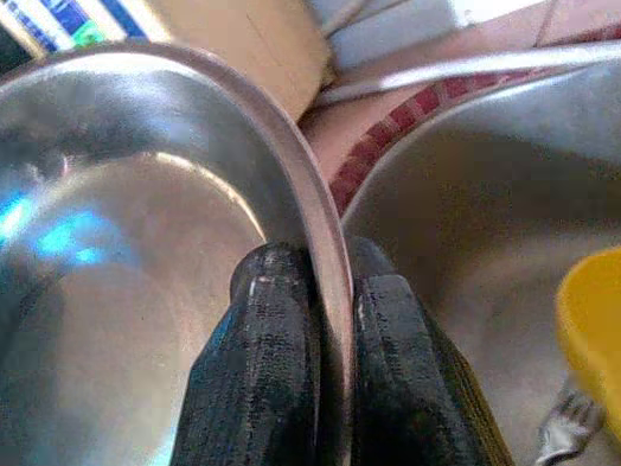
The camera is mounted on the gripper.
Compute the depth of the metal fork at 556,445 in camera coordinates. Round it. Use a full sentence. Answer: The camera is separated from the metal fork at 556,445 by 11 in.
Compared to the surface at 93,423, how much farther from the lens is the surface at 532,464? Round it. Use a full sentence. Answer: The offset in depth of the surface at 532,464 relative to the surface at 93,423 is 6 in.
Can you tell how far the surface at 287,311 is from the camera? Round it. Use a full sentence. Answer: The estimated depth of the surface at 287,311 from the camera is 3 in.
